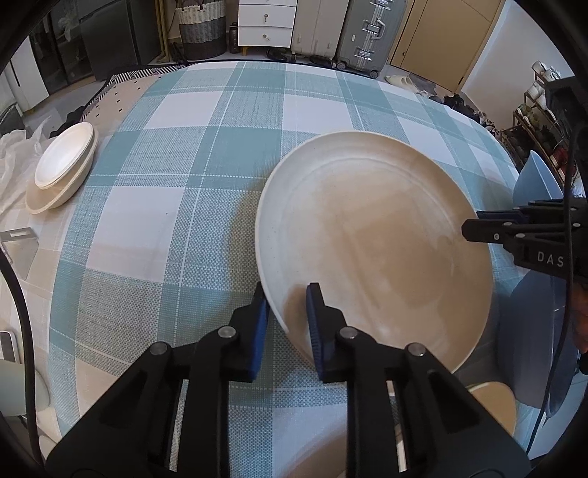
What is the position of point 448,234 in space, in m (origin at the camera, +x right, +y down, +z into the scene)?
(0.159, 0.004, 0.181)

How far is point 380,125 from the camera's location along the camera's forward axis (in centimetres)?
26.0

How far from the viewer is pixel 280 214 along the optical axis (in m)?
0.162

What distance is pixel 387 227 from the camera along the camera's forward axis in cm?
18.2

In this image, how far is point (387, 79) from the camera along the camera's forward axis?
1.523 m

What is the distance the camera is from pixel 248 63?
1.000 ft

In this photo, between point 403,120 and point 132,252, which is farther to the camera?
point 403,120

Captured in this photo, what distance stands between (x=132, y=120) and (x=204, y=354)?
0.297 metres

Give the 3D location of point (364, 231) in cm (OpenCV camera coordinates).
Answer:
(6.4, 0.1, 17.9)

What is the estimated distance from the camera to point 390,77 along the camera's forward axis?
1523 millimetres

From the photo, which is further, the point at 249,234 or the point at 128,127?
the point at 128,127

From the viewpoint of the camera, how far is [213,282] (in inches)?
5.87

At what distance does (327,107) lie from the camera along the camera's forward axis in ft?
0.856

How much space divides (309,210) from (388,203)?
0.077 metres

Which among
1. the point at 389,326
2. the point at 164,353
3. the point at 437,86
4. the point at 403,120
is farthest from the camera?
the point at 437,86

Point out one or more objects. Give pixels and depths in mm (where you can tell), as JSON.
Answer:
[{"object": "metal bracket", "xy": [18, 246]}, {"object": "teal checked tablecloth", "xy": [206, 154], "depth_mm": 200}, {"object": "large cream plate", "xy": [375, 235], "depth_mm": 178}]

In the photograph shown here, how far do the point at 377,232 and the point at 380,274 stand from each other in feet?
0.118

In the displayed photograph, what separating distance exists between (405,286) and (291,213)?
0.365ft
